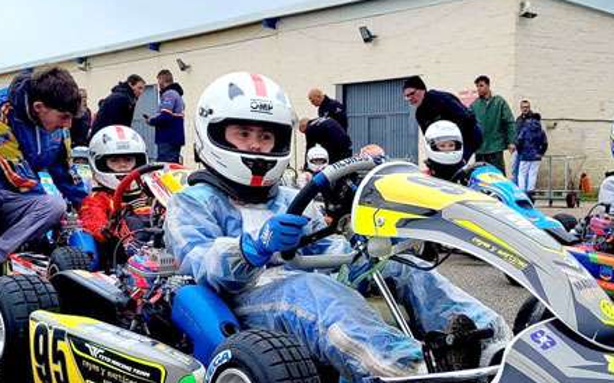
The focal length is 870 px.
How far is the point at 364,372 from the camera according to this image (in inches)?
97.9

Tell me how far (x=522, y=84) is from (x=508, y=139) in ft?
19.6

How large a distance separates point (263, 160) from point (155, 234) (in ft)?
6.06

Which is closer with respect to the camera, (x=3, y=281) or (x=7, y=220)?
(x=3, y=281)

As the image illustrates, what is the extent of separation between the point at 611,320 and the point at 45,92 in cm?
370

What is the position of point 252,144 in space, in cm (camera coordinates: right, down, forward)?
(-19, -17, 314)

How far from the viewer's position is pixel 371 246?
2.62 meters

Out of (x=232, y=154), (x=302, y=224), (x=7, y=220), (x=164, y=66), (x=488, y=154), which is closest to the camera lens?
(x=302, y=224)

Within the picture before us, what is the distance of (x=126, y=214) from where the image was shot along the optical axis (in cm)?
544

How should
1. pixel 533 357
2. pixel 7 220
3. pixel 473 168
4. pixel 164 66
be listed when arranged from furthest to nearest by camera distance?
pixel 164 66 → pixel 473 168 → pixel 7 220 → pixel 533 357

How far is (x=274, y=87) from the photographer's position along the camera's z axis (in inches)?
125

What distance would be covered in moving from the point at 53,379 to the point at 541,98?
14488mm

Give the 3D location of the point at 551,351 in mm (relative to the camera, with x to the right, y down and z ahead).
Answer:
(613, 401, 2146)

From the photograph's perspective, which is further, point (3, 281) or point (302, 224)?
point (3, 281)

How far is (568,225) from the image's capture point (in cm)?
632

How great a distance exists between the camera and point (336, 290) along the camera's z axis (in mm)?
2716

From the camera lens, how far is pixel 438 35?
57.0ft

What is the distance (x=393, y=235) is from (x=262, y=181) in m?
0.76

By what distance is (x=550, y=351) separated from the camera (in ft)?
7.04

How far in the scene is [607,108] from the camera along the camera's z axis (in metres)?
17.7

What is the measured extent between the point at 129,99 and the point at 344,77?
11.3 m

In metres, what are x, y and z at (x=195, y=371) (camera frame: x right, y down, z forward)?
(-0.34, 0.55, 2.66)
